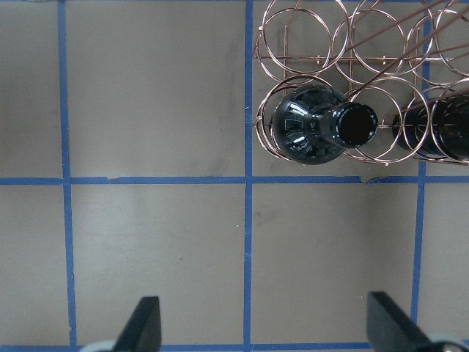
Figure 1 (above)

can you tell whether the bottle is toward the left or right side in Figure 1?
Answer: right
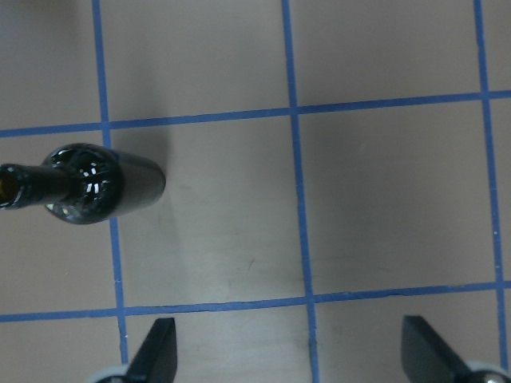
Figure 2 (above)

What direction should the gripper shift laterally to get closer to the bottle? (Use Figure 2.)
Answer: left
